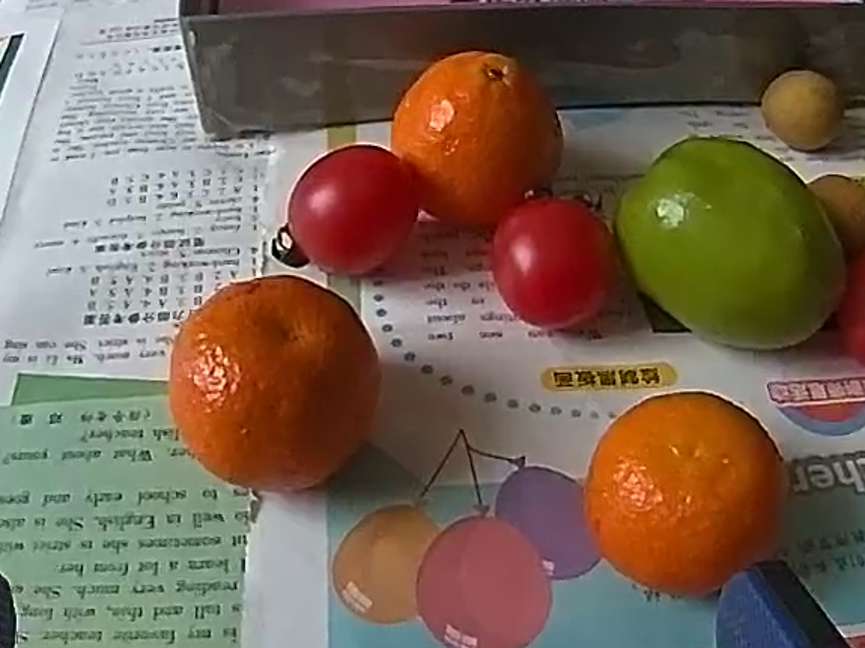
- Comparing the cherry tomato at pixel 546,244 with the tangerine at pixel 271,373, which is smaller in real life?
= cherry tomato
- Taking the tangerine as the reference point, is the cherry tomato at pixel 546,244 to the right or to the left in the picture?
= right
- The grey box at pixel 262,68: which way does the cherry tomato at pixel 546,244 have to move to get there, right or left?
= left
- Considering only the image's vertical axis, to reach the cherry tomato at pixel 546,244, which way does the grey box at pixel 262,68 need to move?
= down
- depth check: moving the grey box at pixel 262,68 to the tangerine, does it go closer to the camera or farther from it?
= closer
